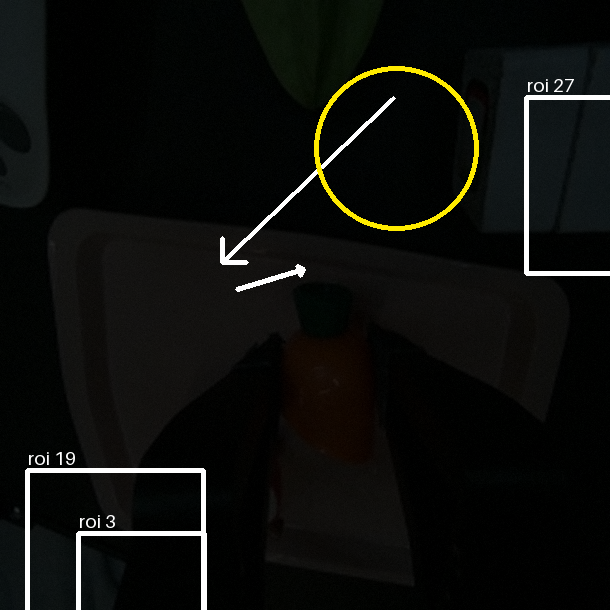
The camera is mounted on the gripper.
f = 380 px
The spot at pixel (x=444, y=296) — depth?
141 mm.

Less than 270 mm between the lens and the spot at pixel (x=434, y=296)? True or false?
true

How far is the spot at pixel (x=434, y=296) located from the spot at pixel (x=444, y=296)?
About 3 mm apart.

